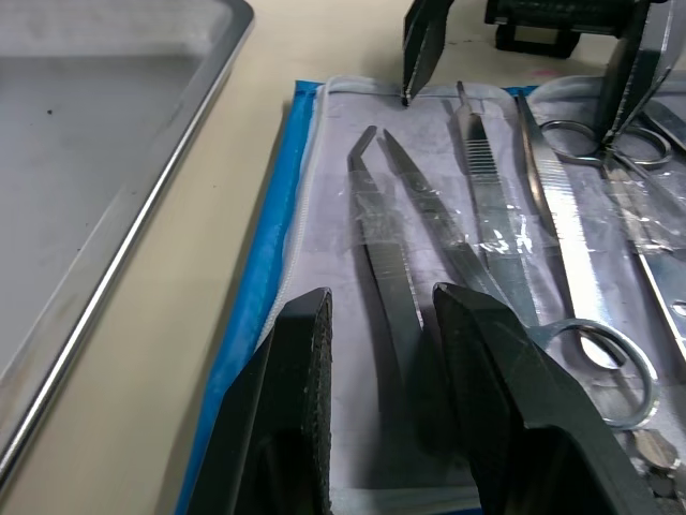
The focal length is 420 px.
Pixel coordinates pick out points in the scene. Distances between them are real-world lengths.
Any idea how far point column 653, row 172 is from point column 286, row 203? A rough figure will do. 12 centimetres
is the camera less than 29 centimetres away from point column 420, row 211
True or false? true
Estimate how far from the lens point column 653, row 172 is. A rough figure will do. 14 centimetres
